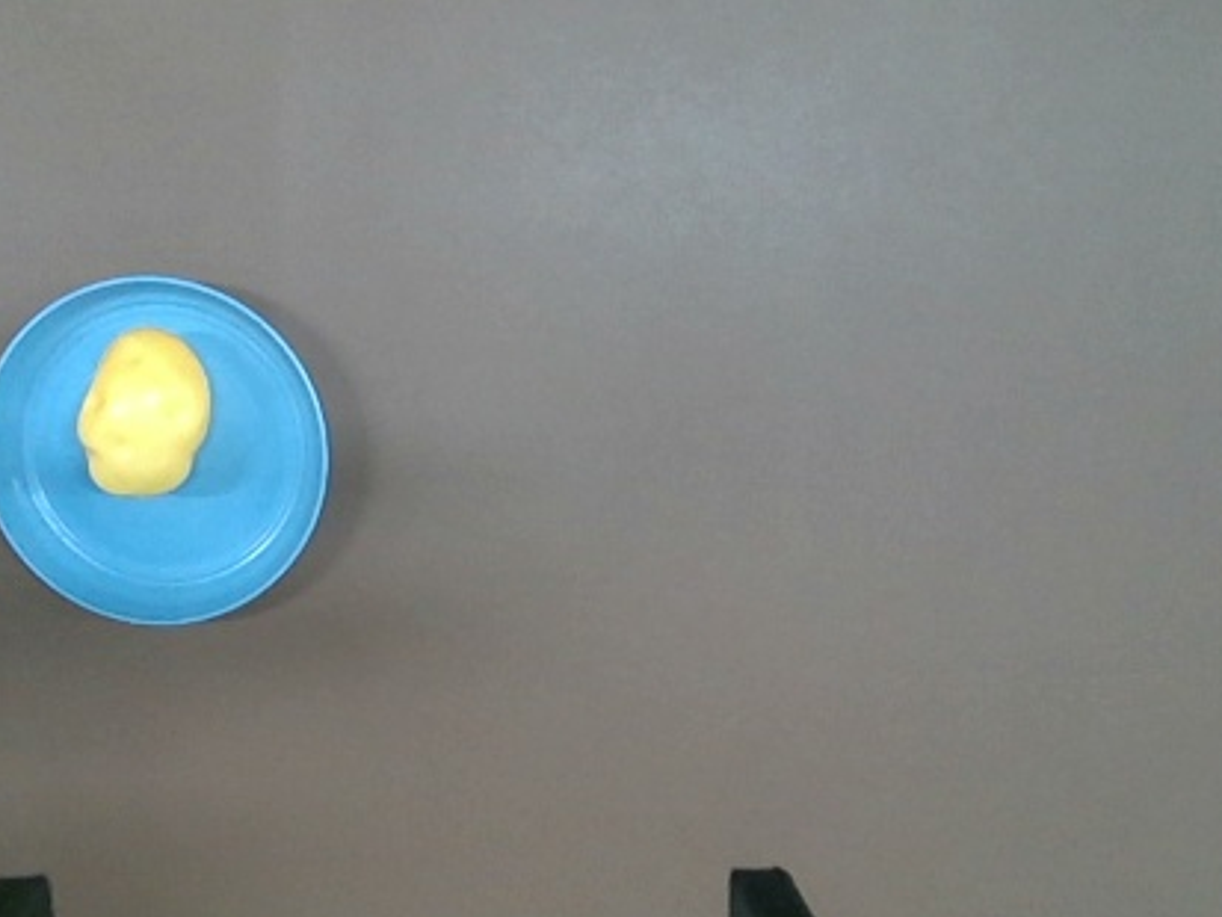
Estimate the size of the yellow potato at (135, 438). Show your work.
Physical span ≈ 9.2 cm
Opposite edges: (112, 493), (179, 338)
Span in pixels = √((179 - 112)² + (493 - 338)²) = 169 px
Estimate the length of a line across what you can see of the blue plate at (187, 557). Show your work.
Physical span ≈ 19.8 cm
Opposite edges: (153, 276), (153, 622)
Span in pixels = 622 - 276 = 346 px
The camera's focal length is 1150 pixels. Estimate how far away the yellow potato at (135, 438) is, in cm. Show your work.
Distance from the camera = focal length × physical span / span in pixels = 1150 × 9.2 / 169 = 62.6 cm
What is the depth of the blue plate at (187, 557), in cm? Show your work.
Distance from the camera = focal length × physical span / span in pixels = 1150 × 19.8 / 346 = 65.8 cm
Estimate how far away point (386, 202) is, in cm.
63.7
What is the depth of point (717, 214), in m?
0.633
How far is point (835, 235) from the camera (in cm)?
63.3
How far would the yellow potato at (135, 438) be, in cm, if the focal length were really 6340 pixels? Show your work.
Distance from the camera = focal length × physical span / span in pixels = 6340 × 9.2 / 169 = 345.1 cm
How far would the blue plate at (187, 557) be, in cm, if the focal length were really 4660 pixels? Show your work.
Distance from the camera = focal length × physical span / span in pixels = 4660 × 19.8 / 346 = 266.7 cm
